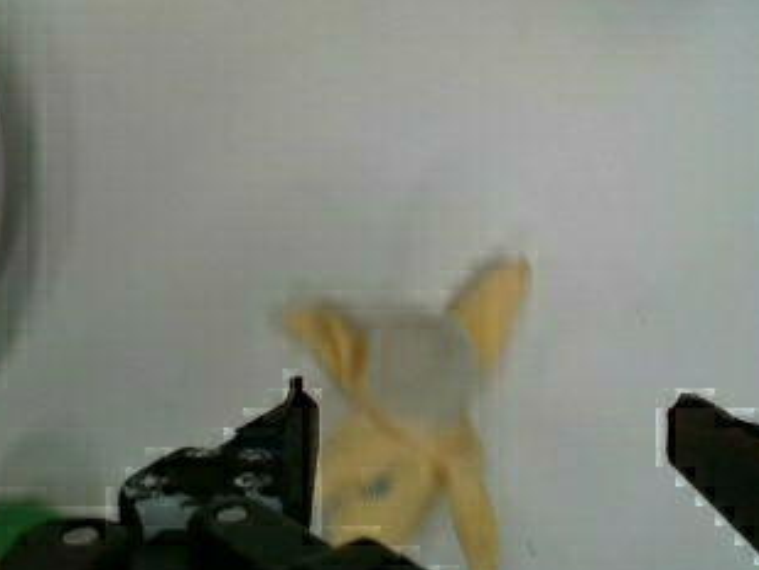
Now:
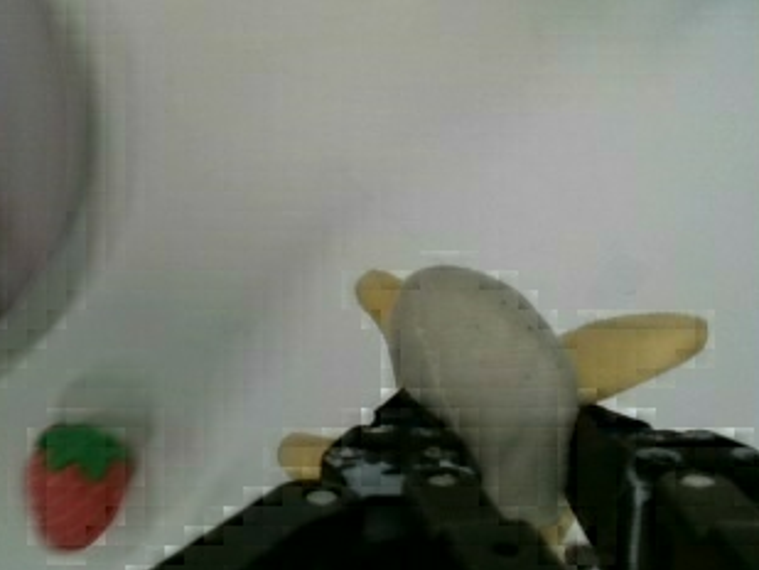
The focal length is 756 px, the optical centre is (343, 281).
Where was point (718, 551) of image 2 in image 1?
on the gripper
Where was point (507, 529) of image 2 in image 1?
on the gripper
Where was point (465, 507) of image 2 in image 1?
on the gripper
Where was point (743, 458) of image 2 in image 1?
on the gripper
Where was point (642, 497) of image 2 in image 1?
on the gripper
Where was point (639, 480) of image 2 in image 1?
on the gripper
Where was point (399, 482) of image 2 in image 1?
on the gripper
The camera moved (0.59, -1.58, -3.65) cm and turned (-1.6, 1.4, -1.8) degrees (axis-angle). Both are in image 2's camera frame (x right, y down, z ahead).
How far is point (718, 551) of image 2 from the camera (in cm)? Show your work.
In image 1: it moves with the camera, so can't triangulate
Estimated depth ≈ 9.6 cm
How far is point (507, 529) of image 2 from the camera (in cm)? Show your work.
In image 1: it moves with the camera, so can't triangulate
Estimated depth ≈ 9.1 cm
